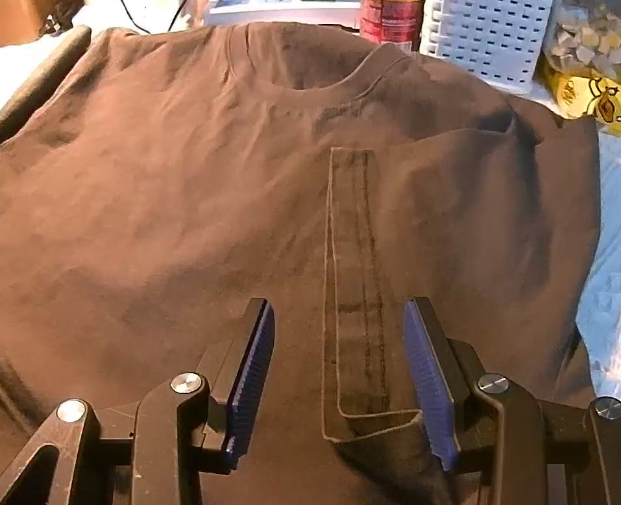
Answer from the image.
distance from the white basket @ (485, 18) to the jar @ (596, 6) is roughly 8.7 centimetres
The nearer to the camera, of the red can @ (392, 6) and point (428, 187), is point (428, 187).
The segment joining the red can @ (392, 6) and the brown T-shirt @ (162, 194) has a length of 22.1 centimetres.
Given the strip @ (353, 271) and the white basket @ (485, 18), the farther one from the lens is the white basket.
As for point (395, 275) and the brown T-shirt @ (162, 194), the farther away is the brown T-shirt @ (162, 194).
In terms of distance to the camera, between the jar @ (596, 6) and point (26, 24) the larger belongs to point (26, 24).
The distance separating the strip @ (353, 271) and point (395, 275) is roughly 1.9 centimetres.
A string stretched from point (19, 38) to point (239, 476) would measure 54.2 centimetres.
